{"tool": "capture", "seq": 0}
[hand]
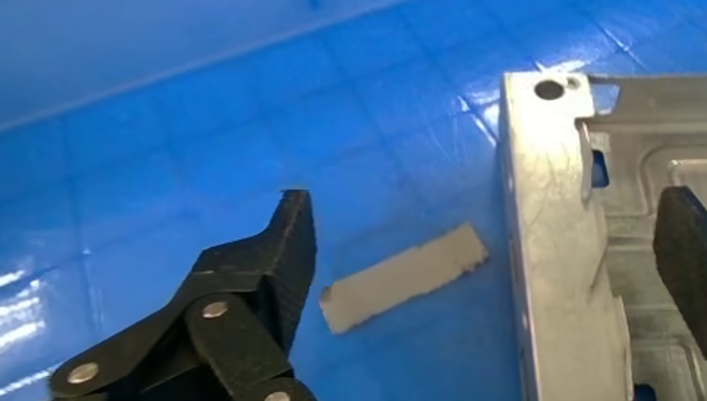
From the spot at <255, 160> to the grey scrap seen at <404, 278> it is 0.100 metres.
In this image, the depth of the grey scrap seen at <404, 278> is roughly 0.267 metres.
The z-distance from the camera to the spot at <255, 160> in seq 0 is 0.319 metres.
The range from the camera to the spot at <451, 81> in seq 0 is 0.335 metres.
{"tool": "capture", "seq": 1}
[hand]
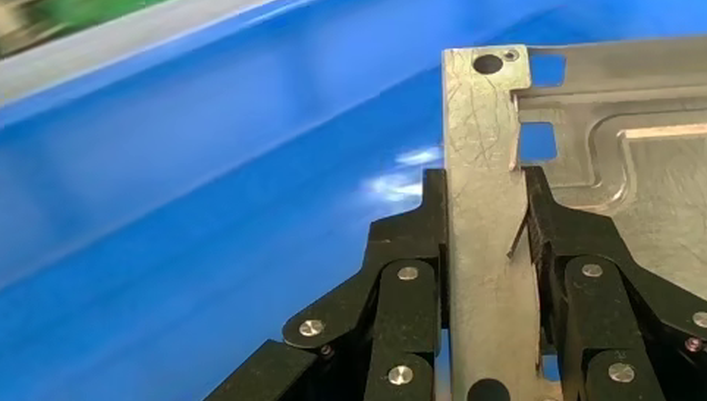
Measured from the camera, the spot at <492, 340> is 0.136 metres away.
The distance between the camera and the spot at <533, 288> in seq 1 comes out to 0.141 metres.
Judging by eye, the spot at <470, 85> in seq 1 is 0.180 metres from the camera.
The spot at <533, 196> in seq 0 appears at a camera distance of 0.225 metres.
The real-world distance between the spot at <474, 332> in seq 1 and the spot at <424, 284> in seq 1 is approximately 0.026 metres.
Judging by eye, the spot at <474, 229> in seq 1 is 0.153 metres from the camera.
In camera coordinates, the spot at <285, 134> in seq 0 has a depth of 0.327 metres.
